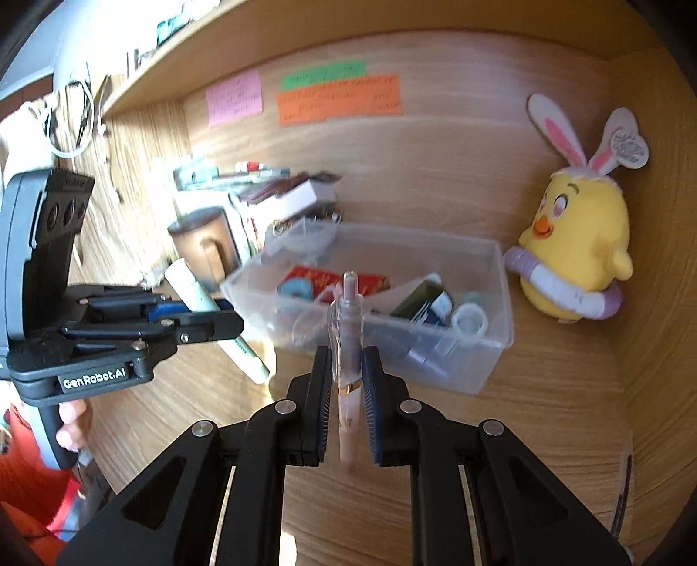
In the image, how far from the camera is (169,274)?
133 mm

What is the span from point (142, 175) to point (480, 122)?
0.601m

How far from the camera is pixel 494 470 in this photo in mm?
49

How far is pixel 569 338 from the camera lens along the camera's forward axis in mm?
226

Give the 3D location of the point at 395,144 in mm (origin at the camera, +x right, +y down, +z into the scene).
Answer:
(76, -212, 347)

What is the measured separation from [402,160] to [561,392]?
1.179 ft

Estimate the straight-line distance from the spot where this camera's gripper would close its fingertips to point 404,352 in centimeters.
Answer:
8.8

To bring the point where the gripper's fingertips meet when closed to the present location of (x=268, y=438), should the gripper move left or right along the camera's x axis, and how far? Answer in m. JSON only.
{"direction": "left", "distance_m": 0.021}

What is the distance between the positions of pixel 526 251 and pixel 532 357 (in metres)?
0.112

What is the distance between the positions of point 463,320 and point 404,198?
23.0 cm

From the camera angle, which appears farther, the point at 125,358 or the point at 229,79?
the point at 229,79

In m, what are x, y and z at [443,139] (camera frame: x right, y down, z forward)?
(0.139, -0.209, 0.314)

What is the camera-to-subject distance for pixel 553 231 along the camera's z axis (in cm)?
21.1

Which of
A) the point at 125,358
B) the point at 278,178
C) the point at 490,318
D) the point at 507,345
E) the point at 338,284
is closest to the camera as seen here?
the point at 125,358

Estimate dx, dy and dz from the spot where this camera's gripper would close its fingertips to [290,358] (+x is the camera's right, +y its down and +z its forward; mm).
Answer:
(-55, 34, 136)

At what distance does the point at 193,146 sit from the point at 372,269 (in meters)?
0.499

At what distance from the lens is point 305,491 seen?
0.154 m

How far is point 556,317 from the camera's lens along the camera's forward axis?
23.9 cm

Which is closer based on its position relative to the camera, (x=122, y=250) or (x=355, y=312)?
(x=355, y=312)

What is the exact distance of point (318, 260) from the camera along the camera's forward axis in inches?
15.24

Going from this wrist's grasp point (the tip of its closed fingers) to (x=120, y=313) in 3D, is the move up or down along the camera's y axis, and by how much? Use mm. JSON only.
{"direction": "up", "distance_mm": 21}

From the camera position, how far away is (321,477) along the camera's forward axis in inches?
6.43

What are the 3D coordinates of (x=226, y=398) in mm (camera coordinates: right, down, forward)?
(-113, 105, 227)

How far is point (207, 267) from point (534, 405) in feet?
1.378

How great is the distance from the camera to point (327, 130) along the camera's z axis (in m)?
0.372

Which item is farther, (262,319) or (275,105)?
(275,105)

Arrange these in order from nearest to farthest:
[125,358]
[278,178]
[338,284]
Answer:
[125,358]
[338,284]
[278,178]
